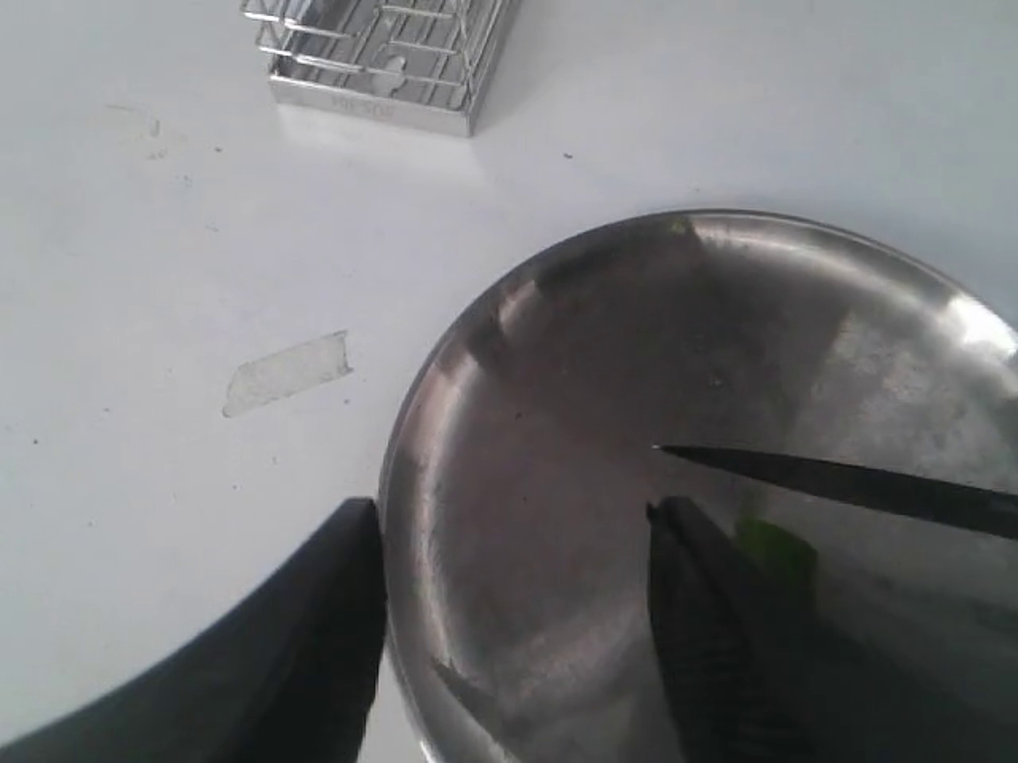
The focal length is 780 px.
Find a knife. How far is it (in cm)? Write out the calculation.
Pixel: (843, 482)
Edge pixels: (834, 500), (842, 462)
Apparent size = √((842 - 834)² + (500 - 462)²) = 39 px
True size ≈ 1.5 cm
Depth = focal length · true size / apparent size = 780 · 1.5 / 39 = 30.0 cm
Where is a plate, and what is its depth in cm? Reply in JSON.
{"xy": [557, 399], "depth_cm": 29.5}
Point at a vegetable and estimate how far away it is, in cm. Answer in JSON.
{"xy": [778, 550], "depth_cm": 25.8}
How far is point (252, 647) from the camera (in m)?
0.077
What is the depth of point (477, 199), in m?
0.345
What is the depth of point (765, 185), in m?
0.352
